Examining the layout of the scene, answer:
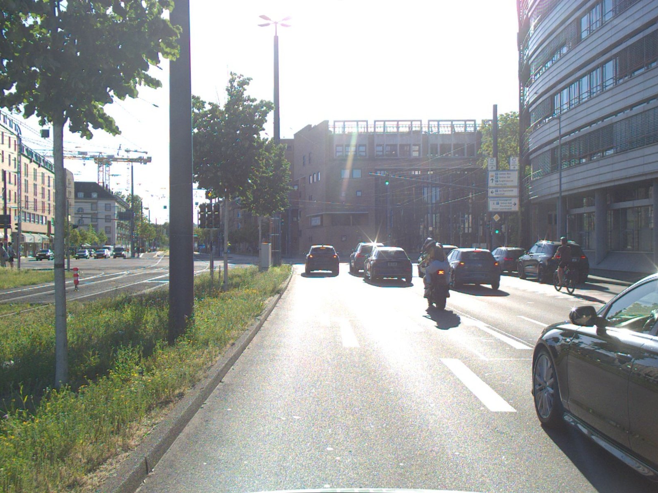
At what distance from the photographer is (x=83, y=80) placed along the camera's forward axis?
6129 mm

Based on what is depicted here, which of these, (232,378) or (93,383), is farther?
(232,378)

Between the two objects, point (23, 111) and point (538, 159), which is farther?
point (538, 159)

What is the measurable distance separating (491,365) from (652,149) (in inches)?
988

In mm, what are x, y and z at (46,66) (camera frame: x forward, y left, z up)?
(5846, 2477, 1503)

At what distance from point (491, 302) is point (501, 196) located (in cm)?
3246

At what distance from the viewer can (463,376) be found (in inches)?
309

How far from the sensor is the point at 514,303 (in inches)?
715

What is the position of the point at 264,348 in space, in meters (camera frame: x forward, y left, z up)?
(9.82, 0.95, -1.44)

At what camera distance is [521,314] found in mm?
15122

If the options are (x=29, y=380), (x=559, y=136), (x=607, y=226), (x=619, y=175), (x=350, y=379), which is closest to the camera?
(x=29, y=380)

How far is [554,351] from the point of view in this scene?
19.4 ft

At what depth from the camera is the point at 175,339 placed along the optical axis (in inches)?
383

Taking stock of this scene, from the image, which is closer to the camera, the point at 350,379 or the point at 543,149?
the point at 350,379

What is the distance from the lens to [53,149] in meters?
6.34

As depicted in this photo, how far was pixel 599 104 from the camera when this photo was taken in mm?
34859

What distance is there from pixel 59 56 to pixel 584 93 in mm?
35254

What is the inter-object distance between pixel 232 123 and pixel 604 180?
950 inches

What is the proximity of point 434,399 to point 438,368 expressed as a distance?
189 cm

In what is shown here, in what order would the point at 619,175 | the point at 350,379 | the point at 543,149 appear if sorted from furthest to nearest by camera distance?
the point at 543,149, the point at 619,175, the point at 350,379

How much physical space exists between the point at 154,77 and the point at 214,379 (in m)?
3.07

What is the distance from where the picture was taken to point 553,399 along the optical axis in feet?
18.5

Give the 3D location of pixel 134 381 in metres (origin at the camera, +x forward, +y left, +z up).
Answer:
(6.68, 1.95, -1.29)
